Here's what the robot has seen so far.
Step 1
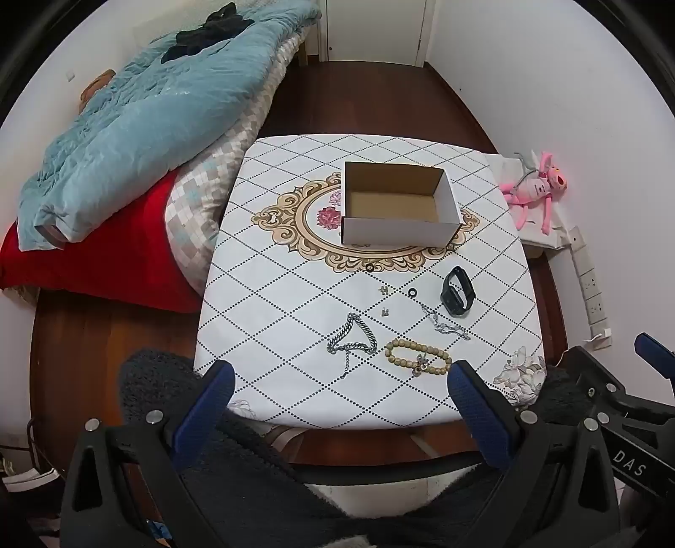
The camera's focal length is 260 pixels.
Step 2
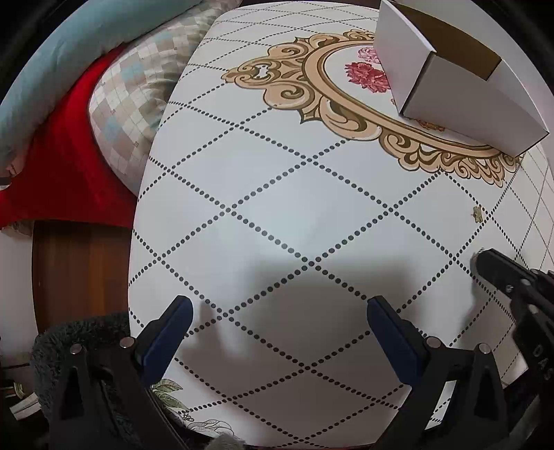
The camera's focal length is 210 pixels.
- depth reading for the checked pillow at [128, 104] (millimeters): 162
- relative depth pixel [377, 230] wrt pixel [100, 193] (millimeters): -122
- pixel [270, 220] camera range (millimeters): 130
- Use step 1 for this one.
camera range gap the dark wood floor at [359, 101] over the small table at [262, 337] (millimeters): 943
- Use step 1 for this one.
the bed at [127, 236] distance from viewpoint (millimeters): 384
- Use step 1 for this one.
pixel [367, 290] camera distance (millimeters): 377
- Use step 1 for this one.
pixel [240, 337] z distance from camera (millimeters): 349
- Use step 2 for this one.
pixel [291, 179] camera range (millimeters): 133
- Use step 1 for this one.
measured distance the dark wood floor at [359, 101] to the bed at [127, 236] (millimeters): 1479
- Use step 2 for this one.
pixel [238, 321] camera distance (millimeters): 123
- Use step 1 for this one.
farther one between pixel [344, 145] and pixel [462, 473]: pixel [344, 145]
